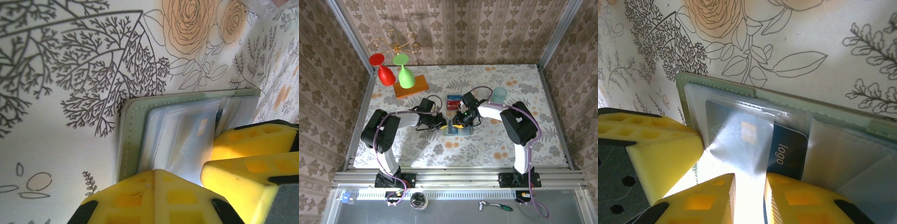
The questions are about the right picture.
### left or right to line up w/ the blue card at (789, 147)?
right

